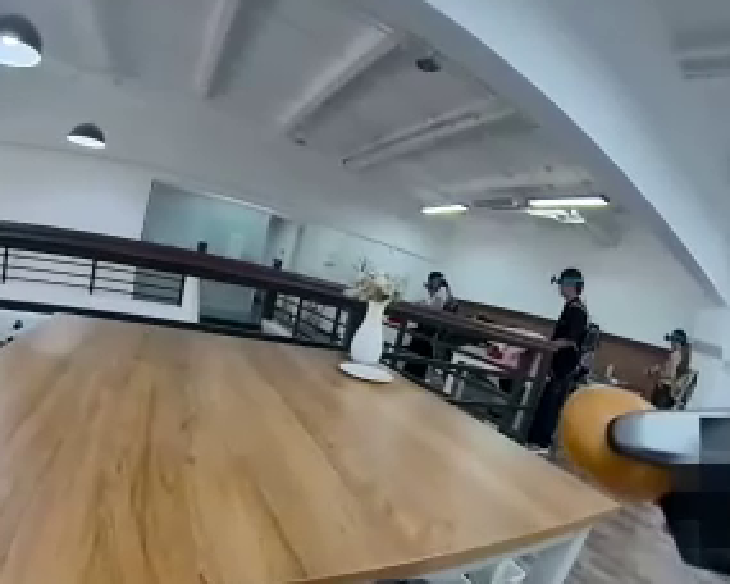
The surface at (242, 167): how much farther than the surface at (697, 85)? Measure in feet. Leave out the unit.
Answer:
10.8
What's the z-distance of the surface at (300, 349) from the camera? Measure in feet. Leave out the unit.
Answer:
4.0
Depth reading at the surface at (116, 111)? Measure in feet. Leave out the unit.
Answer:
16.1
